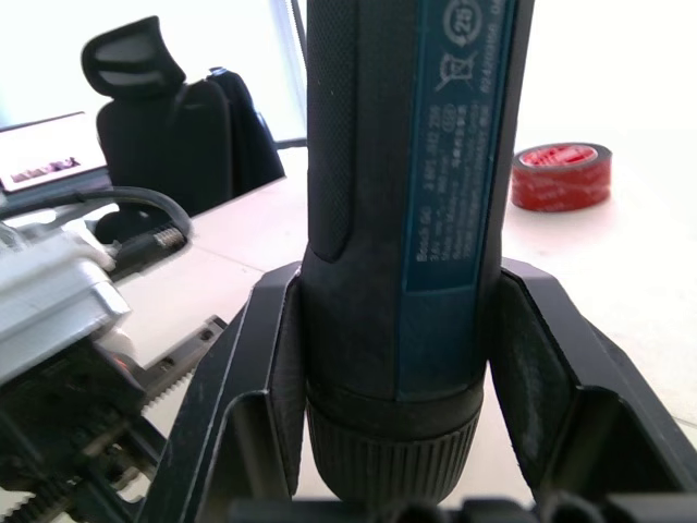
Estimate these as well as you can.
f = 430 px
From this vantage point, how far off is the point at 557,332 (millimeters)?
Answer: 63
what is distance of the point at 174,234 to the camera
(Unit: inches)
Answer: 5.4
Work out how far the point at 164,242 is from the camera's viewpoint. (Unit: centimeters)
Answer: 12.7
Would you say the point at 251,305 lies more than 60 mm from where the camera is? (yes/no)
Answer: Yes.
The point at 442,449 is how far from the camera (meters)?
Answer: 0.081
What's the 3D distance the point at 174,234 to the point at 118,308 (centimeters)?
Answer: 3.2
